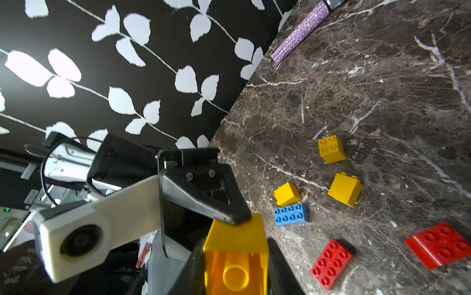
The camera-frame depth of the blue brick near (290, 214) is 33.1 centimetres.
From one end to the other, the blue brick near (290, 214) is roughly 6.5 centimetres.
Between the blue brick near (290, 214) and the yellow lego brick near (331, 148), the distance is 14.2 centimetres.
